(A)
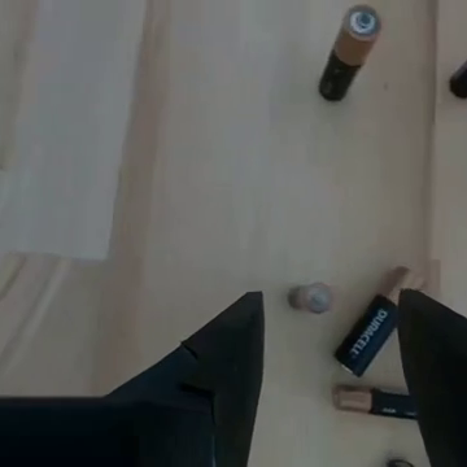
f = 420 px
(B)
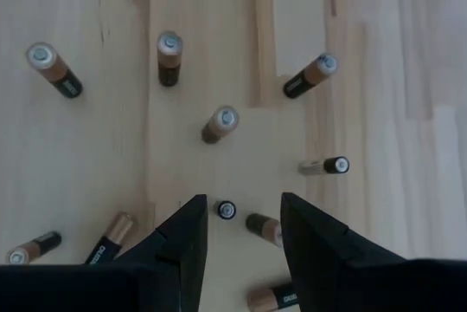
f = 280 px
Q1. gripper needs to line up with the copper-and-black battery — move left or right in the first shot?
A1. Right.

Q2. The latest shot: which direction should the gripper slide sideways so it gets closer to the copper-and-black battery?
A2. Left.

